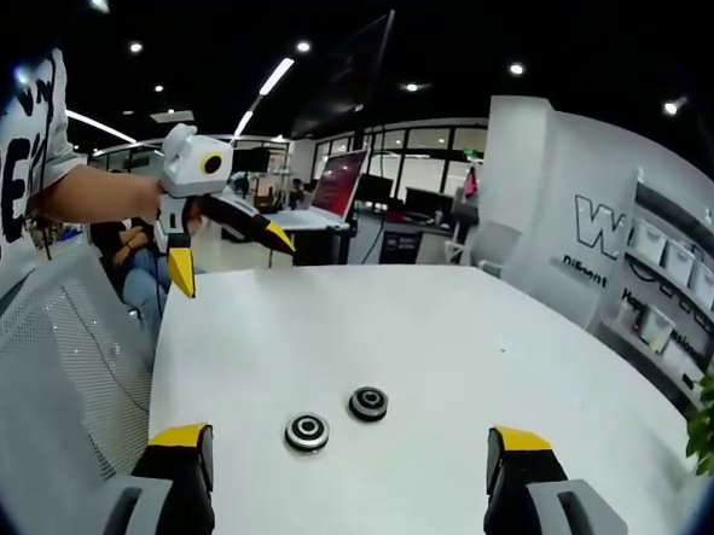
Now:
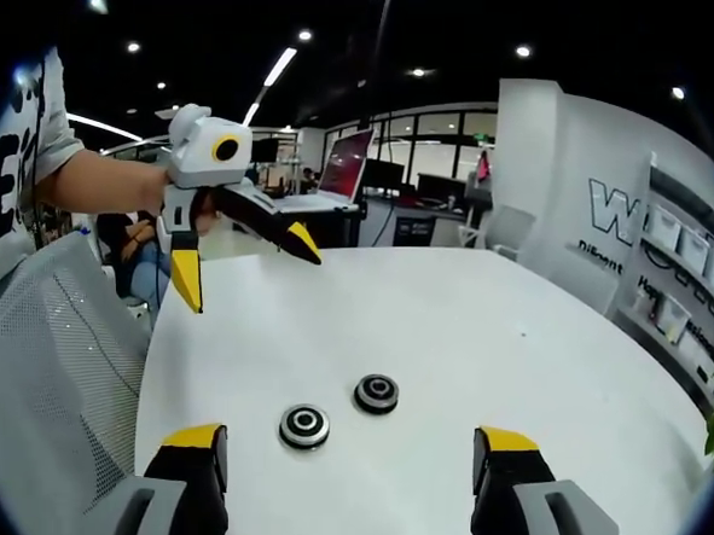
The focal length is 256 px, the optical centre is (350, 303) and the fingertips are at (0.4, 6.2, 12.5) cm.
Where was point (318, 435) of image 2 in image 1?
[319, 439]
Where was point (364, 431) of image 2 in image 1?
[358, 438]
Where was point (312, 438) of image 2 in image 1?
[314, 442]
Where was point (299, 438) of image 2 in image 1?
[302, 442]
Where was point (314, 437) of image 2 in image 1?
[316, 441]
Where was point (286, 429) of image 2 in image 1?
[292, 434]
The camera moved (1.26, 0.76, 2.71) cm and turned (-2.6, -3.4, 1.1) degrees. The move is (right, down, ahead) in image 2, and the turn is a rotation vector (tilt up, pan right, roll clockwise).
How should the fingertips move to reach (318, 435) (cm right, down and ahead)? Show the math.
Match in image 1: (319, 439)
Lens distortion: large, but it mostly cancels out here
Without the rotation = (319, 439) rotated by (2.6, 3.4, -1.1) degrees = (337, 424)
Shift in x = 337 − 318 = 19 px
Pixels from centre = 337 − 350 = -13 px
Depth = (focal length × move right − pixels from centre × move ahead) ÷ shift = (256 × 1.26 − (-13) × 2.71) ÷ 19 = (322.56 − (-35.23)) ÷ 19 = 357.79 ÷ 19 = 18.8 cm
Right of the camera ≈ -2.6 cm
Down from the camera ≈ 10.7 cm
From the fingertips = (right, down, depth) − fingertips = (-2.6, 10.7, 18.8) − (0.4, 6.2, 12.5) = (-3.0, 4.5, 6.3) cm
Would closing now pinch that exact spot? no
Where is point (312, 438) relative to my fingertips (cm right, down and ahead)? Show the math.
Match in image 1: (314, 442)
Lens distortion: large, but it mostly cancels out here
Without the rotation = (314, 442) rotated by (2.6, 3.4, -1.1) degrees = (333, 427)
Shift in x = 333 − 312 = 21 px
Pixels from centre = 333 − 350 = -17 px
Depth = (focal length × move right − pixels from centre × move ahead) ÷ shift = (256 × 1.26 − (-17) × 2.71) ÷ 21 = (322.56 − (-46.07)) ÷ 21 = 368.63 ÷ 21 = 17.6 cm
Right of the camera ≈ -2.9 cm
Down from the camera ≈ 10.4 cm
From the fingertips = (right, down, depth) − fingertips = (-2.9, 10.4, 17.6) − (0.4, 6.2, 12.5) = (-3.3, 4.2, 5.1) cm
Would closing now pinch that exact spot? no
